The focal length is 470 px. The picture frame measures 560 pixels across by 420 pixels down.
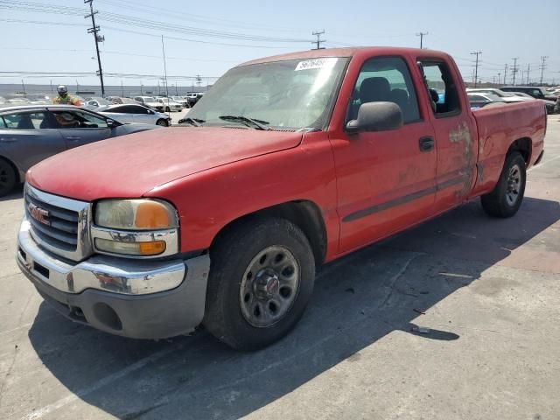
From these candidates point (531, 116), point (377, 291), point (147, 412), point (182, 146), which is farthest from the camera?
point (531, 116)

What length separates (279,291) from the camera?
3018mm

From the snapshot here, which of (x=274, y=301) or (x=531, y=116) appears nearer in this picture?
(x=274, y=301)

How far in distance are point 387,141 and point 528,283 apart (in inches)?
66.3

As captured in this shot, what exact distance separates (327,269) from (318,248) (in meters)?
1.02

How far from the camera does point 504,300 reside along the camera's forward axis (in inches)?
139

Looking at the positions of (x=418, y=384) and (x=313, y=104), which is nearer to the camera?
(x=418, y=384)

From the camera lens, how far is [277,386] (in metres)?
2.57

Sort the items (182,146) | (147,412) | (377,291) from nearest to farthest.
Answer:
(147,412)
(182,146)
(377,291)

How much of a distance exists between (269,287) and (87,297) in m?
1.03

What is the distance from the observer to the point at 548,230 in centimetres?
521

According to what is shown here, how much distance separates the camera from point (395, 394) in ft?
8.13

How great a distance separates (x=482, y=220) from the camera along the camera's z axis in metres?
5.64

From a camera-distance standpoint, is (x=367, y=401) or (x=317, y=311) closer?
(x=367, y=401)

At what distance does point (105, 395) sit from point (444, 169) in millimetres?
3160

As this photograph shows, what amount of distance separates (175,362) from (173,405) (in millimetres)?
414

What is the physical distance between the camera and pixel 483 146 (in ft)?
15.3

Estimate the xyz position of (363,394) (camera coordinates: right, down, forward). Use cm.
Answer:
(44, 98, 248)

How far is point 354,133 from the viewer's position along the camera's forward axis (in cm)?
324

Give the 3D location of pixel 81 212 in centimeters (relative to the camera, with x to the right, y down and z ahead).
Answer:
(-104, 1, 246)

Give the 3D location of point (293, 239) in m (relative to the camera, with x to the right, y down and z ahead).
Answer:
(0.08, 0.18, 2.93)

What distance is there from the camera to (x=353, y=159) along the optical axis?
3.22 m

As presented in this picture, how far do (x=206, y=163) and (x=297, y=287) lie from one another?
104 cm
